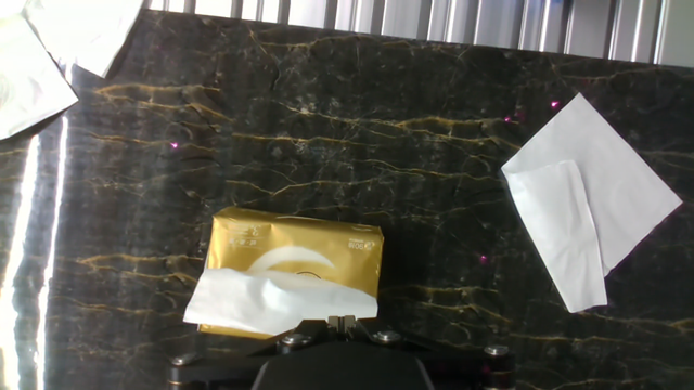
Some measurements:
> How wide should I open the fingers to get around the napkin at x=577, y=142? Answer in centimeters. Number only.
13.0
> Camera-to-napkin at x=577, y=142 range? Answer in centimeters. Number only.
42.3
